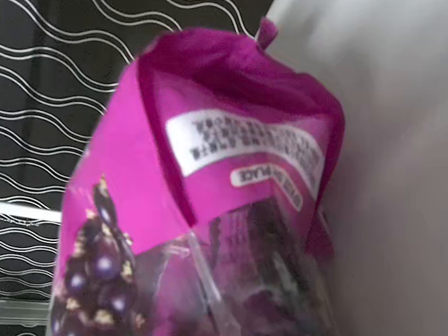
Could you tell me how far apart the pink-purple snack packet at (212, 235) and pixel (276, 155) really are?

2.6 cm.

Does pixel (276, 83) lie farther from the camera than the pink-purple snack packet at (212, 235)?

Yes.

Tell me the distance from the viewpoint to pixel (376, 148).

11.6 cm.

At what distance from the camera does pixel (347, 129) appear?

13.1 cm.

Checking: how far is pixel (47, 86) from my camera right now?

41.7 cm.

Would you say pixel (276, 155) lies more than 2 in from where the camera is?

Yes.

